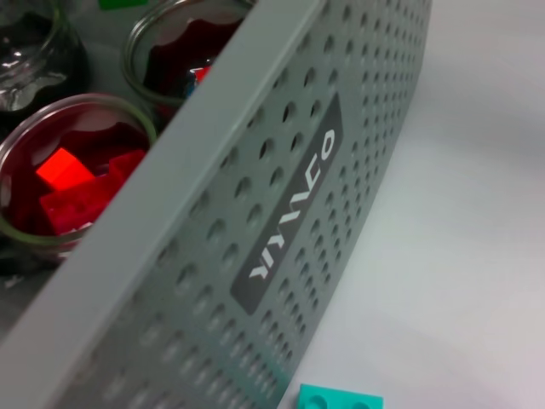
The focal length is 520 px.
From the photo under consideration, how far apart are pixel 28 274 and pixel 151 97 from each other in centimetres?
10.3

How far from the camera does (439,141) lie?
0.813 ft

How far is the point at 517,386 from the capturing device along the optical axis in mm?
192

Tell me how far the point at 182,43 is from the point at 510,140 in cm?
16.8

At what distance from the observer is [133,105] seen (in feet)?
0.73

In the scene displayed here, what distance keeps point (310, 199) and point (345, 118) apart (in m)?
0.03

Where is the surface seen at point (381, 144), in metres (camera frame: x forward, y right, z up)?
(0.201, 0.044, 0.025)

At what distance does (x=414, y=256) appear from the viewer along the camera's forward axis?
222mm

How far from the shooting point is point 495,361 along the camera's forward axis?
0.646 ft

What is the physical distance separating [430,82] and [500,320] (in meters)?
0.12

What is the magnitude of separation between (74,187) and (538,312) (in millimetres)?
199

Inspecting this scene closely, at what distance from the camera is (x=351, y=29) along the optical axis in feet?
0.41

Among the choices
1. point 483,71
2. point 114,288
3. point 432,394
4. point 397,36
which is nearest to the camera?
point 114,288

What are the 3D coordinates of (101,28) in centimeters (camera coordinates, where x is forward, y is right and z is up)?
(32.7, -10.3, 11.2)

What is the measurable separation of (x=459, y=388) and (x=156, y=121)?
17.2 centimetres

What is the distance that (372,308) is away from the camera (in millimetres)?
214

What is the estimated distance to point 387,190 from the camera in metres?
0.24

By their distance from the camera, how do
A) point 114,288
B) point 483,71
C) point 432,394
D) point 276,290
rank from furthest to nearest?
1. point 483,71
2. point 432,394
3. point 276,290
4. point 114,288

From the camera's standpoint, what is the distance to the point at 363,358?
20.5 cm

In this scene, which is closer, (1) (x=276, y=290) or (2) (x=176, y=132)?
(2) (x=176, y=132)

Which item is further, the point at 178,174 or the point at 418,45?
the point at 418,45

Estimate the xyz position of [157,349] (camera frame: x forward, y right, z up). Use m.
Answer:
(0.091, -0.019, -0.025)

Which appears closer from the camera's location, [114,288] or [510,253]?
[114,288]
